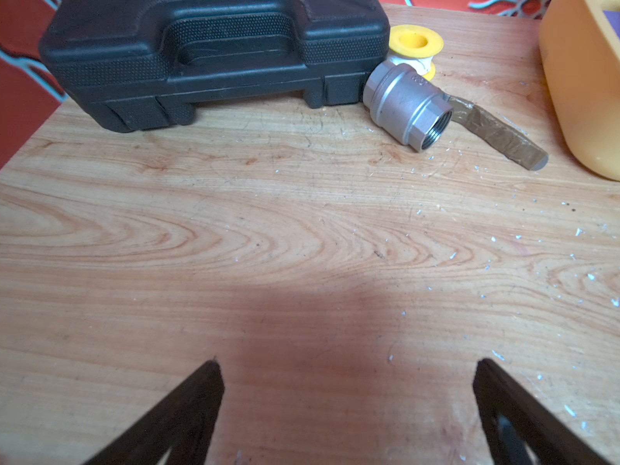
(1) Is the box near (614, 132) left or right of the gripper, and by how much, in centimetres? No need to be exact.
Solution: It comes to 18 cm right.
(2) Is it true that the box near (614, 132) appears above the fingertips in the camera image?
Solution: Yes.
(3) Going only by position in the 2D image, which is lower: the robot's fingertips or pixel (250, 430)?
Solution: In the 2D image, pixel (250, 430) appears lower than the robot's fingertips.
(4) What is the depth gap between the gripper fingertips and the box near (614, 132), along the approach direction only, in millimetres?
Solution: Around 122 mm to go.
